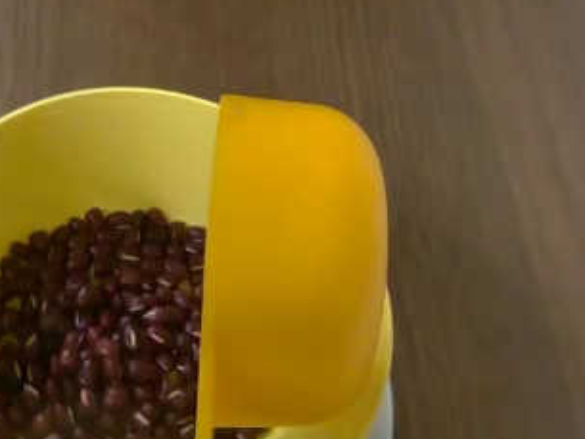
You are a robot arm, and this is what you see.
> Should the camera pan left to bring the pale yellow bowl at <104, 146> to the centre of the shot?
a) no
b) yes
b) yes
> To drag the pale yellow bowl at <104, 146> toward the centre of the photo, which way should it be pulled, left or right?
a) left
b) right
b) right
